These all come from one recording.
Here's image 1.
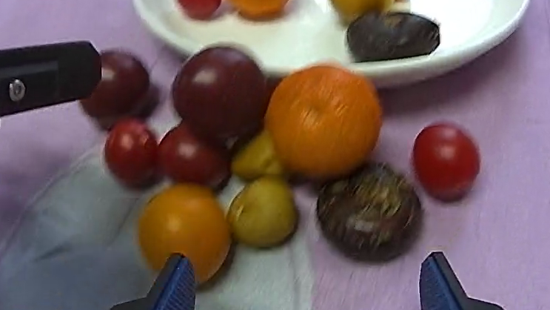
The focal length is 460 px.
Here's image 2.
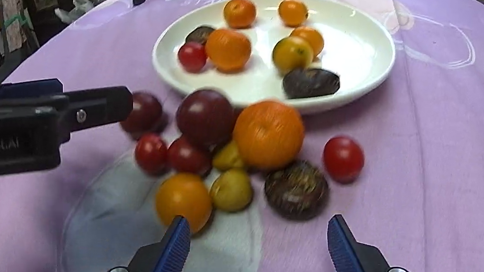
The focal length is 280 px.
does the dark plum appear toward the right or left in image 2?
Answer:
Left
